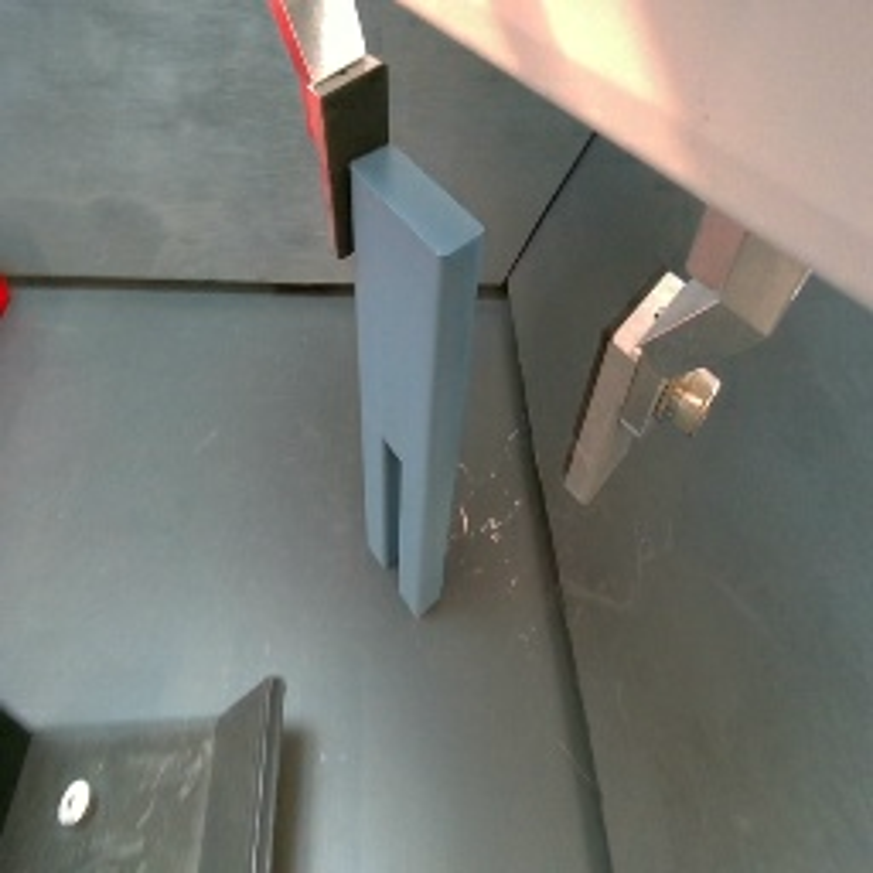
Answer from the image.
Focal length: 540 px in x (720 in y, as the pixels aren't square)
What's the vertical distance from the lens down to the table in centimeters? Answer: 22.7 cm
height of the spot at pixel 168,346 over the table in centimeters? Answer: 0.0 cm
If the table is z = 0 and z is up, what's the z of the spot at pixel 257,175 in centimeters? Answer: 4.5 cm
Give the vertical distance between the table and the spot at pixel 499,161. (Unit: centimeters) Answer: 5.4 cm
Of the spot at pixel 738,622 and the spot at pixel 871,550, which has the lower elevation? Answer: the spot at pixel 738,622
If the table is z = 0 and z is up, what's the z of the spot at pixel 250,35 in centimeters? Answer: 9.1 cm
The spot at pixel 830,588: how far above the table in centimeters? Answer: 7.6 cm
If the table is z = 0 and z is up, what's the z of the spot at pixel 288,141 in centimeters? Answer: 5.7 cm
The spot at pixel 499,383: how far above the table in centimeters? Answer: 0.0 cm
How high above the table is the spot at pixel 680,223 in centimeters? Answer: 8.0 cm
